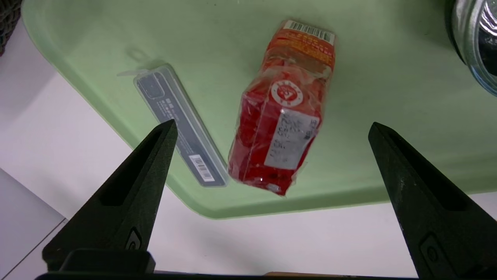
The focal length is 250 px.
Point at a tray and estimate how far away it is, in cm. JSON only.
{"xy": [404, 86], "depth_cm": 15.2}
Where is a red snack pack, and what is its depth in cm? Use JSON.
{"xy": [280, 119], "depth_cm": 8.7}
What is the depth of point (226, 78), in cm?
19.3
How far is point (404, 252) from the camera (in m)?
0.241
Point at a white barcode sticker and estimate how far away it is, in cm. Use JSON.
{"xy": [325, 35], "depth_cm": 13.7}
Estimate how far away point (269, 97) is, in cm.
8.6
